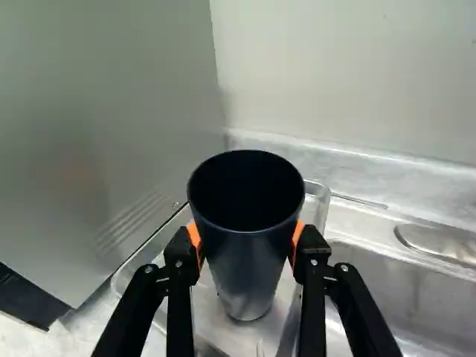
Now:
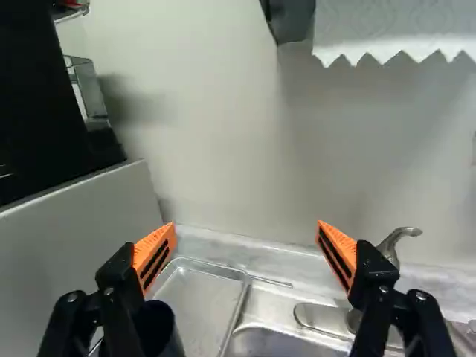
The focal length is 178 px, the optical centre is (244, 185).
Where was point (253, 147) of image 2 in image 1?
out of view
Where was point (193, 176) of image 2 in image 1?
[269, 44]
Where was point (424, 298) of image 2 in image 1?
on the gripper
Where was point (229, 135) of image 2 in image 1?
out of view
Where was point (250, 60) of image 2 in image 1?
out of view
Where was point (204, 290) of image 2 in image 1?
hidden
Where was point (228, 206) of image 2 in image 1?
[314, 94]
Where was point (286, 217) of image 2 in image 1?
[407, 108]
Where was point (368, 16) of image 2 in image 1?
out of view
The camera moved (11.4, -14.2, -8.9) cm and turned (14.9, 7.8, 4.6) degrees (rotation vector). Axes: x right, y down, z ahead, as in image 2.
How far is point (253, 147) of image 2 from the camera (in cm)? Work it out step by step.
Same point in image 1: out of view, so can't triangulate
Depth ≈ 38.7 cm
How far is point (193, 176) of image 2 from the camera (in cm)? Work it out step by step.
Same point in image 1: (269, 44)
Lens distortion: small
Without the rotation = (269, 44) rotated by (-14.9, -7.8, -4.6) degrees = (235, 108)
Shift in y = 108 - 176 = -68 px
Pixels from centre = 108 - 185 = -77 px
Depth = (focal length × move down - pixels from centre × move ahead) / shift = (178 × (-14.2) - (-77) × (-8.9)) / (-68) = (-2527.6 - 685.3) / (-68) = -3212.9 / (-68) = 47.2 cm
